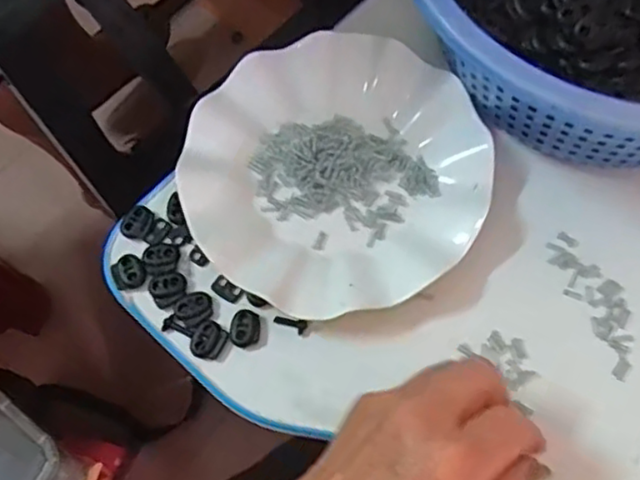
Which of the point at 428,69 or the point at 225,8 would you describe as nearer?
the point at 428,69

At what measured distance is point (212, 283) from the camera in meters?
0.40

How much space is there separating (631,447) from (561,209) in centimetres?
13.9

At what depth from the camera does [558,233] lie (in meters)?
0.39

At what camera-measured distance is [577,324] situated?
1.220 ft

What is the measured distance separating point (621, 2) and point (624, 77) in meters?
0.05

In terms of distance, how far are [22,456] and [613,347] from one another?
579 mm

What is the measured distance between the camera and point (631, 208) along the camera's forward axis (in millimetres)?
396

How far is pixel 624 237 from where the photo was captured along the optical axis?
1.277 feet

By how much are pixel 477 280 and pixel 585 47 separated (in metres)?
0.14

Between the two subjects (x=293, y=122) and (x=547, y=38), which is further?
(x=293, y=122)

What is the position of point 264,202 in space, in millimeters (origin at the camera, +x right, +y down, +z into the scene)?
(-34, -23, 409)

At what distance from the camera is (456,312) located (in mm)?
377

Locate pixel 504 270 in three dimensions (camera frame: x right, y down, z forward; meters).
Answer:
(0.108, 0.018, 0.386)

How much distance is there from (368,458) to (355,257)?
0.449ft

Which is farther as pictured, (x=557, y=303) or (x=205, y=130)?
(x=205, y=130)

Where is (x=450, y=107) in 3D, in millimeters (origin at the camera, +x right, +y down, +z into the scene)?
(82, -83, 417)

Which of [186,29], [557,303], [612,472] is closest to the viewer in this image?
[612,472]

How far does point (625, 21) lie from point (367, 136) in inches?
6.51

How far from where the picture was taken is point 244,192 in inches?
16.19

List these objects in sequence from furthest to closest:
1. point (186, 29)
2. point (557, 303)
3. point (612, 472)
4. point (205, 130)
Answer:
point (186, 29) → point (205, 130) → point (557, 303) → point (612, 472)

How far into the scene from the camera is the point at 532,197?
401 mm

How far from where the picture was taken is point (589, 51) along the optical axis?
368mm
